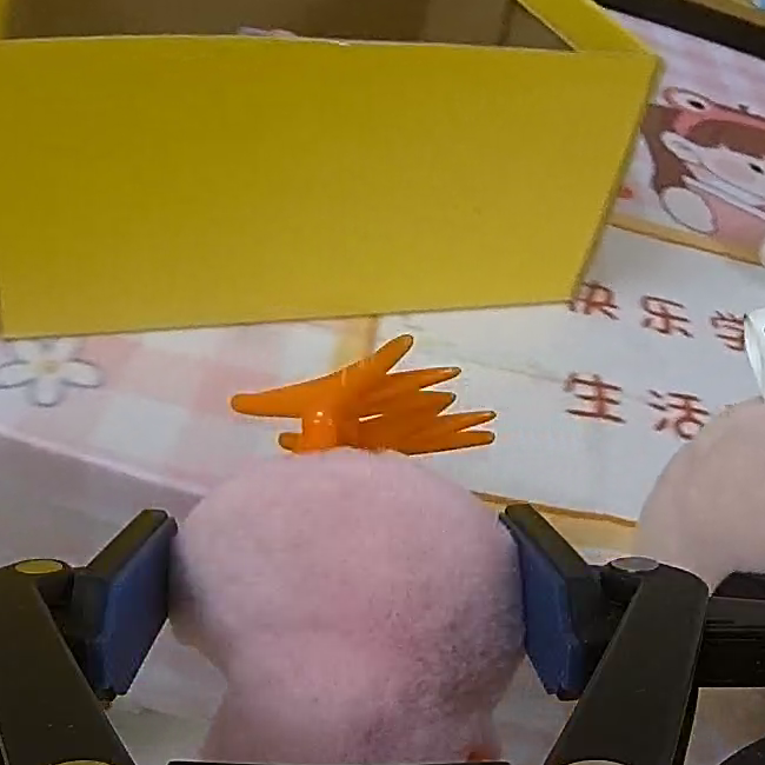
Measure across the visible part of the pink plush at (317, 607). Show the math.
Real size ≈ 5.0 cm
Edge pixels: (172, 612), (519, 602)
Size in pixels = √((519 - 172)² + (612 - 602)²) = 347 px
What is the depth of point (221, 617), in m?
0.12
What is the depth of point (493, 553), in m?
0.12
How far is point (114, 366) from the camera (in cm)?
30.2
